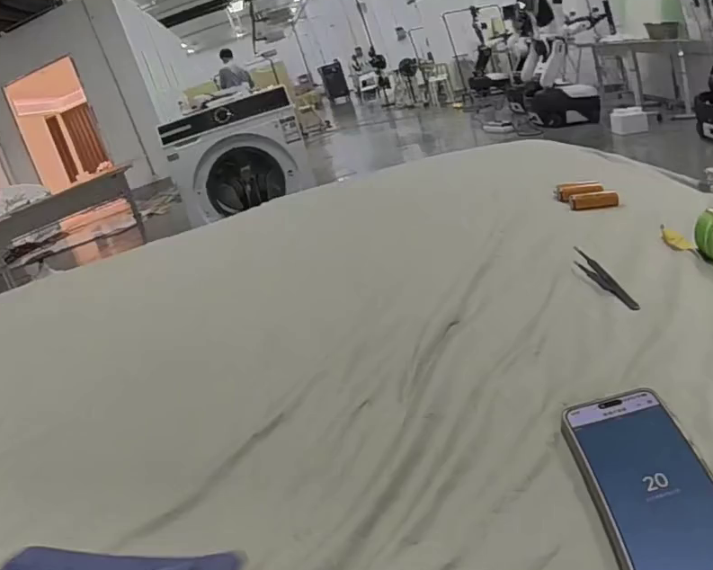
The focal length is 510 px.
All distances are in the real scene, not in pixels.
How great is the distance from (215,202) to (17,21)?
19.482 ft

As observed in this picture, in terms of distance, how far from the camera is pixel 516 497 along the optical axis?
0.924 feet

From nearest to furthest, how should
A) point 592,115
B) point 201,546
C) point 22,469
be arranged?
1. point 201,546
2. point 22,469
3. point 592,115

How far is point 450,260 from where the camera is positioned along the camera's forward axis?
62.6 centimetres

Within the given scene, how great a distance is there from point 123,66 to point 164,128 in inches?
204.94

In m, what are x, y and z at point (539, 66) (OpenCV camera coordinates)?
(1.937, -2.129, 4.775)

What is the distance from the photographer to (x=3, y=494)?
1.127ft

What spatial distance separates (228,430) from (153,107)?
7034 mm

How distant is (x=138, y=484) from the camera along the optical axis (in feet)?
1.12

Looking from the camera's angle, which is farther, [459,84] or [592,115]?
[459,84]

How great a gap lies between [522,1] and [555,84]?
1.09 metres

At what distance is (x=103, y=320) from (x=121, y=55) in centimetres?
681.5

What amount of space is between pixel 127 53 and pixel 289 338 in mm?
7067

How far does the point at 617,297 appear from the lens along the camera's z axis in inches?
18.33

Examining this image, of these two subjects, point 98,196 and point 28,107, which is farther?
point 28,107

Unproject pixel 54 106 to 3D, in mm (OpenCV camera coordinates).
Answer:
(-4137, -2790, 6296)

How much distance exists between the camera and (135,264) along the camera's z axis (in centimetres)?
98.3

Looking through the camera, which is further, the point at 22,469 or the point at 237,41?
the point at 237,41

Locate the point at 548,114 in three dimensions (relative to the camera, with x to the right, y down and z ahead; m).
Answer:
(1.872, -1.582, 4.603)

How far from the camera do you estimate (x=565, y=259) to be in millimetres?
562

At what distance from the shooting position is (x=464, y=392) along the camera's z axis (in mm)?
382

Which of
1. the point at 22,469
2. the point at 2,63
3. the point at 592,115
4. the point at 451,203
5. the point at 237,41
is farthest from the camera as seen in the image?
the point at 237,41

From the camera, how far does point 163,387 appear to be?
0.48 metres
